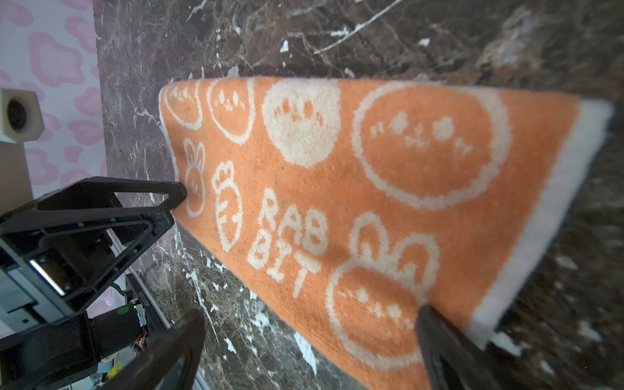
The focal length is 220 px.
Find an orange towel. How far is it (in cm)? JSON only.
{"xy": [375, 198], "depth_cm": 9.5}
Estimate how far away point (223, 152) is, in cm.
16.3
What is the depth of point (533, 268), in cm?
7.6
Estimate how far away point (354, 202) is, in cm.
10.2
